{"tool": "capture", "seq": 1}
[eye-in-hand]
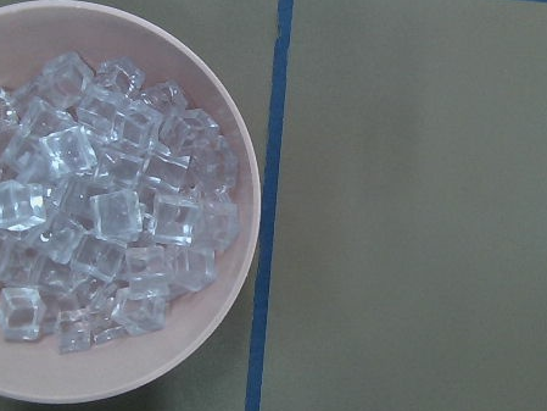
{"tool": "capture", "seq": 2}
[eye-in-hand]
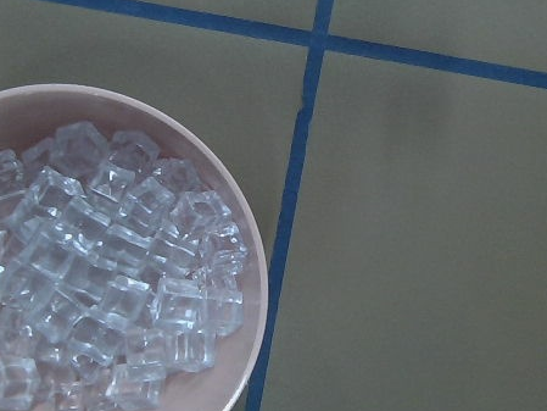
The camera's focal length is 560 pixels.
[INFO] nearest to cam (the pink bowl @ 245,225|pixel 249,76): The pink bowl @ 245,225.
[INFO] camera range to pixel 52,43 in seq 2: 359 mm.
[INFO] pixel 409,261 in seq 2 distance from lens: 374 mm.
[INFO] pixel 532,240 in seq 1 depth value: 388 mm.
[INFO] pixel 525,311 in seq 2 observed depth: 378 mm.
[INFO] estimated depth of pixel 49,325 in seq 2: 312 mm.
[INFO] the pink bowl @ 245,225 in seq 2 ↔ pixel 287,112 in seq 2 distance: 110 mm.
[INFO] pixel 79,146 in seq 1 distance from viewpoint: 309 mm.
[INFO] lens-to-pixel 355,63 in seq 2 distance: 366 mm.
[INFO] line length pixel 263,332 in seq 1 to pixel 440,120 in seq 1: 187 mm.
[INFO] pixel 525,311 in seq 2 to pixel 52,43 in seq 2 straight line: 356 mm.
